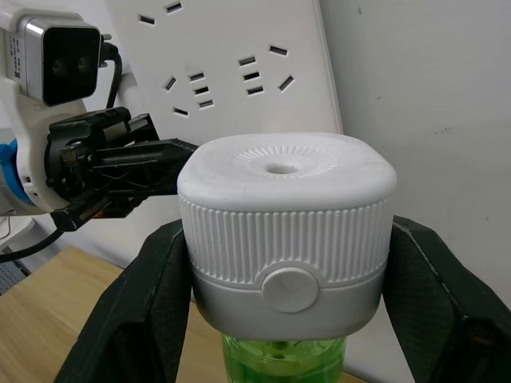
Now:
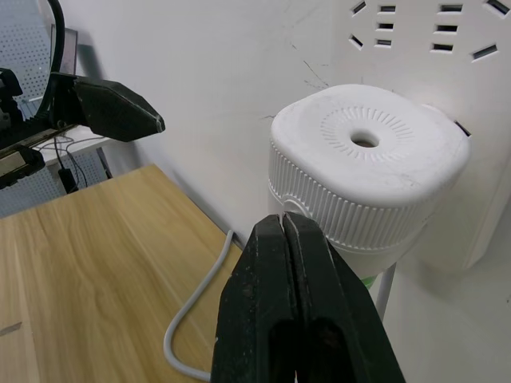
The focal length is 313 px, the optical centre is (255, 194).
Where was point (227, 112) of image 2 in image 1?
hidden
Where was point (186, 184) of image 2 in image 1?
[112, 254]
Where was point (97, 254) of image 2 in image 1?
[32, 362]
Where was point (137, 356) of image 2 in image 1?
out of view
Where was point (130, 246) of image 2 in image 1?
[69, 337]
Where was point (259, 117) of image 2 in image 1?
hidden
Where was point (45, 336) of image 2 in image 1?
out of view
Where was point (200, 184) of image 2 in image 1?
[125, 249]
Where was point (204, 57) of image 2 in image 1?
hidden
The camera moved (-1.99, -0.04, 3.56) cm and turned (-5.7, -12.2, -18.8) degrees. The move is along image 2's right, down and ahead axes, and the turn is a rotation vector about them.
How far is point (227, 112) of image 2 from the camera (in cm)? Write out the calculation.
Same point in image 1: hidden, so can't triangulate
Estimated depth ≈ 32.2 cm
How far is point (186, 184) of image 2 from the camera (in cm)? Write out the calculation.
Same point in image 1: (112, 254)
Lens distortion: small
Without the rotation = (112, 254) rotated by (5.7, 12.2, 18.8) degrees = (181, 185)
Disparity in x = 181 − 186 = -5 px, too small to triangulate
Estimated depth ≈ 54.7 cm
